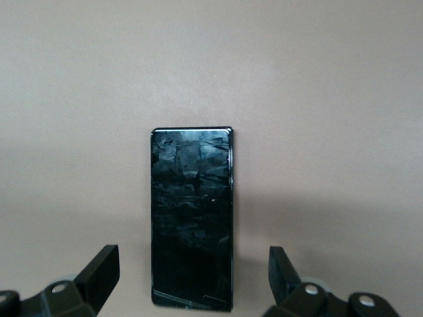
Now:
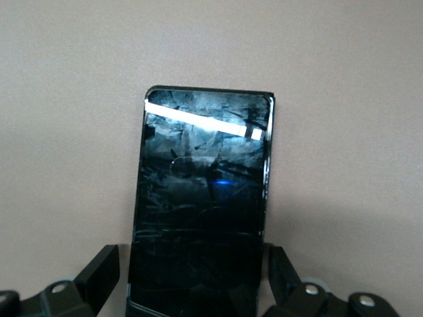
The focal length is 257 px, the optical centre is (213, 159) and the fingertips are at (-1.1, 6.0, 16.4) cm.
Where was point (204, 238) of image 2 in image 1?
[196, 222]
